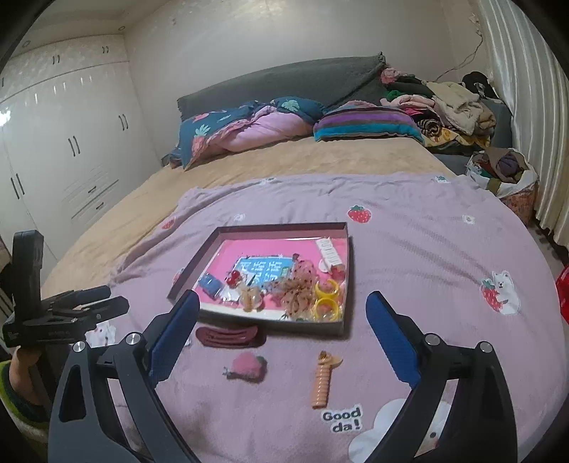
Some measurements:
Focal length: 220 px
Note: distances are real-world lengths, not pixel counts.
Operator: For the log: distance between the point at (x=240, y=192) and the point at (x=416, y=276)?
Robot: about 58.0 cm
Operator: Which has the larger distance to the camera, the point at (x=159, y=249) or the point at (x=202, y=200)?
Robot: the point at (x=202, y=200)
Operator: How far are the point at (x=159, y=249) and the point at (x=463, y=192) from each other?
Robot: about 87.3 cm
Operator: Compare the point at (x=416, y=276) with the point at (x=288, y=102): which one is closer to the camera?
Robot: the point at (x=416, y=276)
